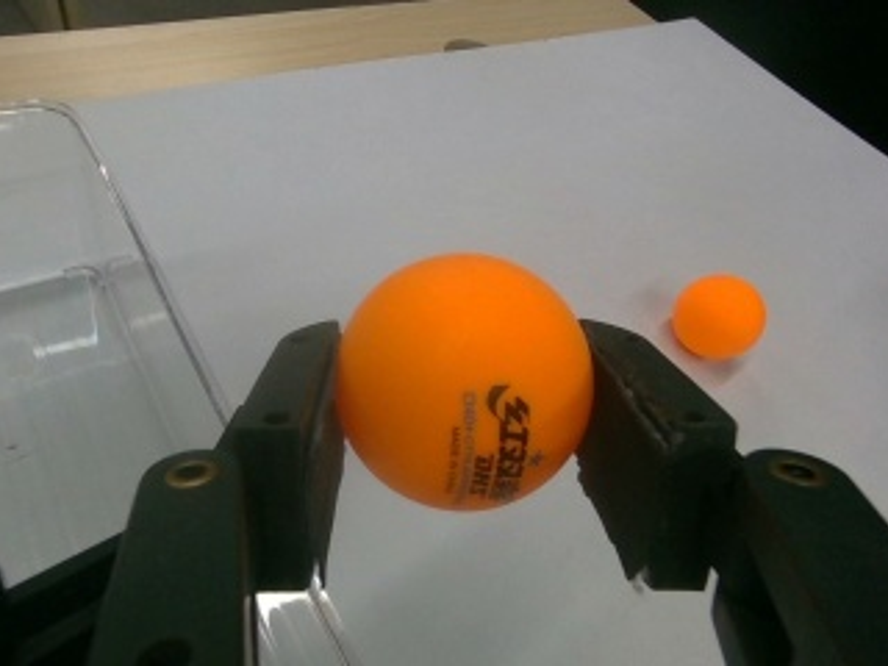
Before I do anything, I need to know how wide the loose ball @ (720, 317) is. Roughly 4.0 cm.
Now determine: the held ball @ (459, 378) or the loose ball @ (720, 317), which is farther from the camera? The loose ball.
